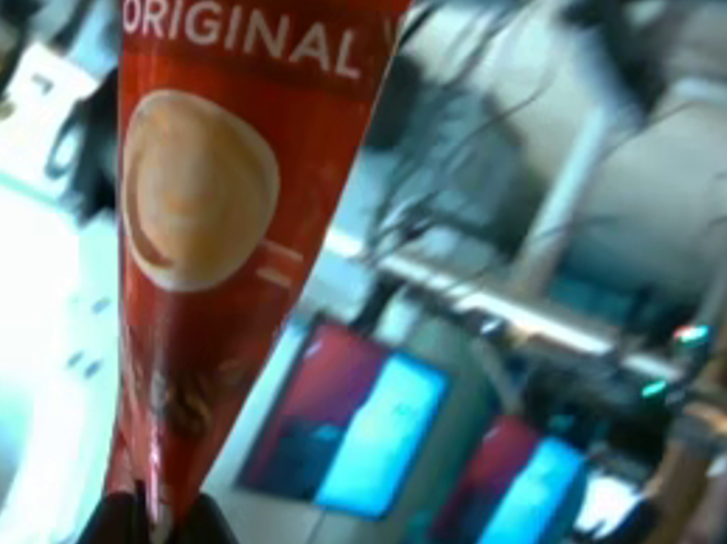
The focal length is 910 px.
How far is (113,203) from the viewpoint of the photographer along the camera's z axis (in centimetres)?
36.6

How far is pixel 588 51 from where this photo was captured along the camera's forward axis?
1.187 feet

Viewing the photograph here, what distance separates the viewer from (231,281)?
0.089 m

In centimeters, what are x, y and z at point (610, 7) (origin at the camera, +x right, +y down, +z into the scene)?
(8.6, -9.6, 34.6)

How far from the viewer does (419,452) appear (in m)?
2.016

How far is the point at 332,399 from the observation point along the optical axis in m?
1.771

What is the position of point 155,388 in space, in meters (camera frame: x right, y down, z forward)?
(-0.021, 0.012, 0.089)

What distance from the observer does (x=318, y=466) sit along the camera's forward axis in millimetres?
1788

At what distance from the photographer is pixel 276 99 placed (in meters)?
0.088

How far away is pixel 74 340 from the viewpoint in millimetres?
389

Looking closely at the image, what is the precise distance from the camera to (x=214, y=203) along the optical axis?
0.288 ft

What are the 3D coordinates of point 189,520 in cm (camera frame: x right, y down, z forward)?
(-1.6, 2.3, 8.3)
